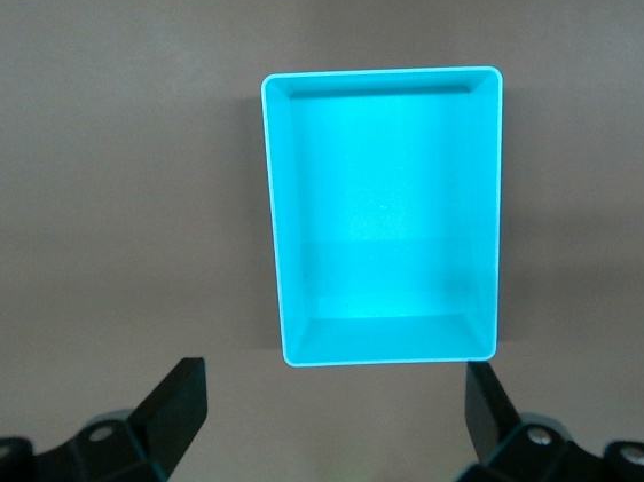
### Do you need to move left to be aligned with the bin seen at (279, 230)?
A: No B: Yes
B

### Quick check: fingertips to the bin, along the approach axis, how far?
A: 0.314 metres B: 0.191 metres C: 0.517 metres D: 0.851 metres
A

